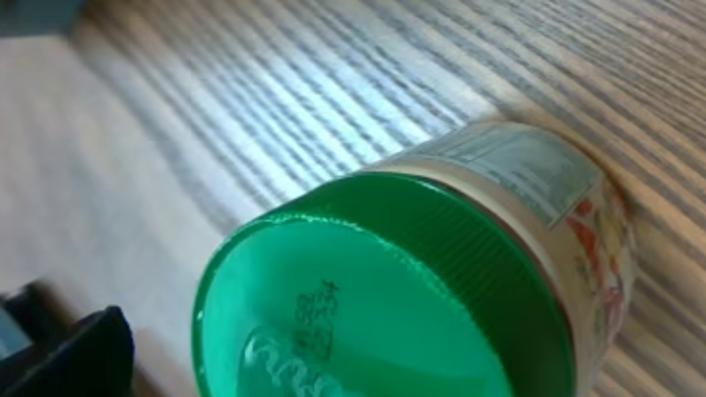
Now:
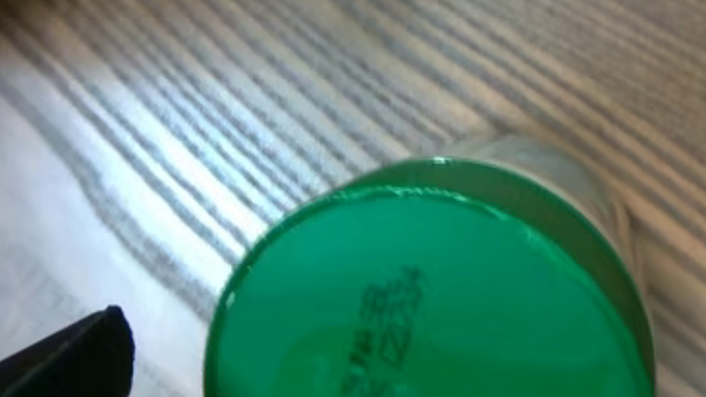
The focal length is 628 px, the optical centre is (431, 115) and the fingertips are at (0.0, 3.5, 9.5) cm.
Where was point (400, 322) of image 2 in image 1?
[324, 325]
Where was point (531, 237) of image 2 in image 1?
[412, 265]
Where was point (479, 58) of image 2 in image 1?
[484, 45]
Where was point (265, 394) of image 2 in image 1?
[233, 370]
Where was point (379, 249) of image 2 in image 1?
[306, 263]
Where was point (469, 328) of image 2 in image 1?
[376, 336]
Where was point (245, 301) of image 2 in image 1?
[215, 295]
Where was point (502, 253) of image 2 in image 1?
[395, 276]
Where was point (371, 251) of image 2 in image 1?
[298, 265]
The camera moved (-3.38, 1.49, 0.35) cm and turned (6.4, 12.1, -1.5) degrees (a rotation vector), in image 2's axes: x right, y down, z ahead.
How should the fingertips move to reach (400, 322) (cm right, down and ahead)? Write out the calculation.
Match in image 1: (324, 325)
Lens distortion: small
Corrected for the turn = (324, 325) rotated by (-6.4, -12.1, 1.5) degrees = (164, 418)
Parallax in x = 164 - 400 = -236 px
Pixels from centre = 164 - 431 = -267 px
Depth = (focal length * move right - pixels from centre * move ahead) / parallax = (628 * (-3.38) - (-267) * 0.35) / (-236) = (-2122.64 - (-93.45)) / (-236) = -2029.19 / (-236) = 8.6 cm
Right of the camera = (x - centre x) * depth / focal length = (400 - 431) * 8.6 / 628 = -0.4 cm
Down from the camera = (y - centre y) * depth / focal length = (322 - 115) * 8.6 / 628 = 2.8 cm
From the fingertips = (right, down, depth) - fingertips = (-0.4, 2.8, 8.6) - (0.0, 3.5, 9.5) = (-0.4, -0.7, -0.9) cm
Between the fingers? yes
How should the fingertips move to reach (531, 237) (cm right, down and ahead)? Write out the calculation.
Match in image 1: (412, 265)
Lens distortion: small
Corrected for the turn = (412, 265) rotated by (-6.4, -12.1, 1.5) degrees = (268, 345)
Parallax in x = 268 - 531 = -263 px
Pixels from centre = 268 - 431 = -163 px
Depth = (focal length * move right - pixels from centre * move ahead) / parallax = (628 * (-3.38) - (-163) * 0.35) / (-263) = (-2122.64 - (-57.05)) / (-263) = -2065.59 / (-263) = 7.9 cm
Right of the camera = (x - centre x) * depth / focal length = (531 - 431) * 7.9 / 628 = 1.3 cm
Down from the camera = (y - centre y) * depth / focal length = (237 - 115) * 7.9 / 628 = 1.5 cm
From the fingertips = (right, down, depth) - fingertips = (1.3, 1.5, 7.9) - (0.0, 3.5, 9.5) = (1.3, -2.0, -1.6) cm
Between the fingers? no
